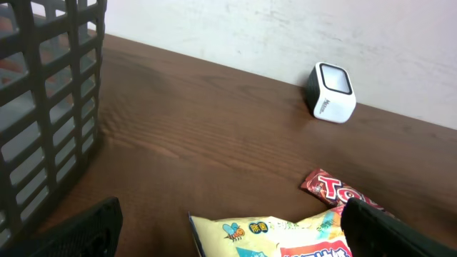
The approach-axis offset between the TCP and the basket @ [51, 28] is 6.6 cm.
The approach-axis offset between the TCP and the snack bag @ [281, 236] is 7.9 cm.
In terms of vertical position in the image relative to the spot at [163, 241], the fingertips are further up.
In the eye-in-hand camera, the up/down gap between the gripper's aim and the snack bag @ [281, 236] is 11.3 cm down.
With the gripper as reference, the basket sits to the left.
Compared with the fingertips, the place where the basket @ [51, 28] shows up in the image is higher.
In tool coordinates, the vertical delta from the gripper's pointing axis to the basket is 6.6 cm up.
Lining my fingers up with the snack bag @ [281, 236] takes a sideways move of 4.9 cm to the right.
